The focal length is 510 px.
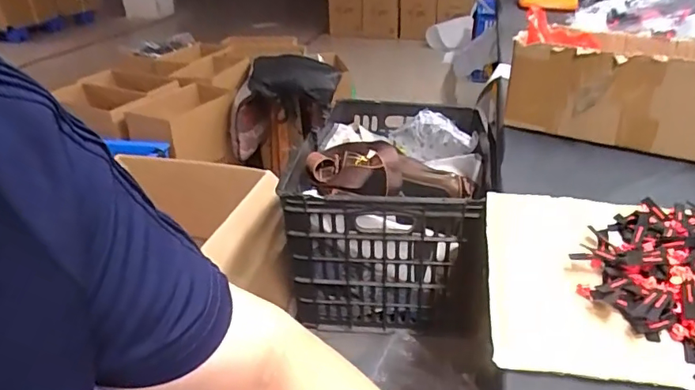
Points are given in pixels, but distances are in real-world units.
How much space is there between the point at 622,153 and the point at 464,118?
1.222 ft

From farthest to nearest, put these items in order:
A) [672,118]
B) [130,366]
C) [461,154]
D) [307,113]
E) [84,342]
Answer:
[307,113] > [461,154] > [672,118] > [130,366] > [84,342]

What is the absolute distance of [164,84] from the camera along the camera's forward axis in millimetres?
1907

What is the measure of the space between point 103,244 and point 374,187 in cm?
60.8

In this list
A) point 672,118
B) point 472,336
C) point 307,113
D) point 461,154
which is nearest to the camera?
point 672,118

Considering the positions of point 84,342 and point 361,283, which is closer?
point 84,342

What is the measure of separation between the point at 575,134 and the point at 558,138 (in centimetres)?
2.7

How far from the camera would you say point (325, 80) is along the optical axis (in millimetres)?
1651

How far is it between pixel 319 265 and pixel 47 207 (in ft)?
2.19

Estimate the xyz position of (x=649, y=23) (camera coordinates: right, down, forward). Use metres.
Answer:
(0.861, -0.489, 1.406)

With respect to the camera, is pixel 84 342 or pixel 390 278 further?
pixel 390 278

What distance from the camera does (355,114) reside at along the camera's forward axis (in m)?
1.15

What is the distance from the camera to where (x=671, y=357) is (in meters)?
0.41

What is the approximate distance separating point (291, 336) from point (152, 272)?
105 millimetres

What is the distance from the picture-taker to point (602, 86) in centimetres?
76.2

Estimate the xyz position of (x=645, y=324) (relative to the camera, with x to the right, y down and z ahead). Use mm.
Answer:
(271, 118, 436)

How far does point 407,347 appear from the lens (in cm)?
85.0

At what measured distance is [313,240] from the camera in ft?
2.80

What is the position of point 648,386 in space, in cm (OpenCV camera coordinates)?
(25.0, 15.9, 39.5)

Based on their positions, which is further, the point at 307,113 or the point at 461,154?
the point at 307,113

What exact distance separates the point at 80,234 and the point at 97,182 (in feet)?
0.10

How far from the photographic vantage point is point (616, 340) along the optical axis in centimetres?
43.5

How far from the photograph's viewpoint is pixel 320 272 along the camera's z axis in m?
0.87
